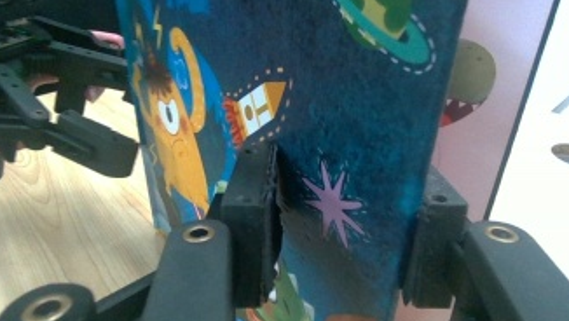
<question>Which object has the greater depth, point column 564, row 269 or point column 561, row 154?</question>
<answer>point column 561, row 154</answer>
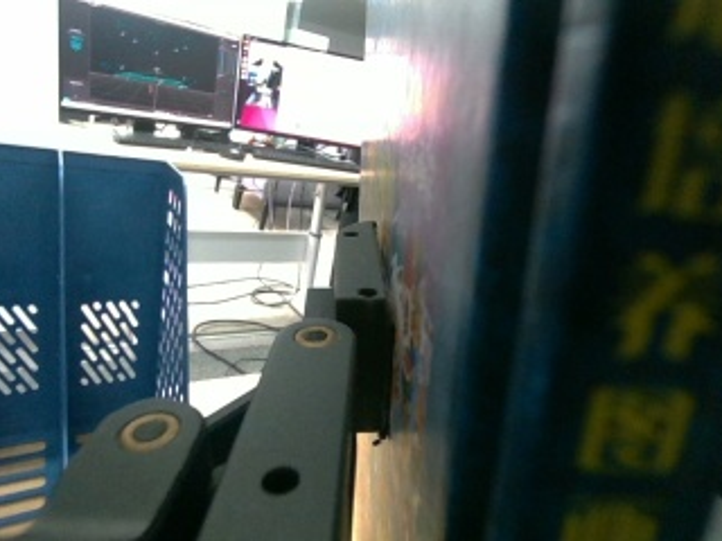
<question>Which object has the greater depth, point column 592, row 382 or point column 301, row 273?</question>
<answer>point column 301, row 273</answer>
